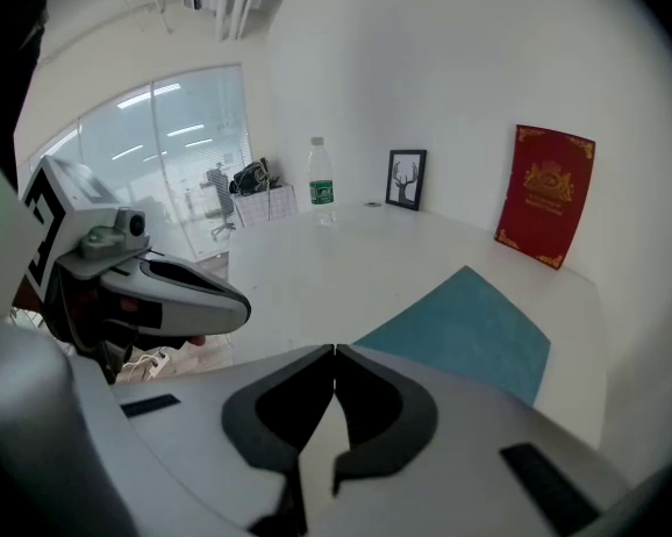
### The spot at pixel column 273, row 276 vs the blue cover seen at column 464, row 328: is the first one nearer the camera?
no

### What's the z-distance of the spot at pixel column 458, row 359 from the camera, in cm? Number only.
14.4

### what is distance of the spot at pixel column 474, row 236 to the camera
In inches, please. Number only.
14.1

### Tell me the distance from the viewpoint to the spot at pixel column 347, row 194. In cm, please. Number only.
89.7

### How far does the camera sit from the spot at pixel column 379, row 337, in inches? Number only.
6.8

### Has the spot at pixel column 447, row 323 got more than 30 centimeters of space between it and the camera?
no

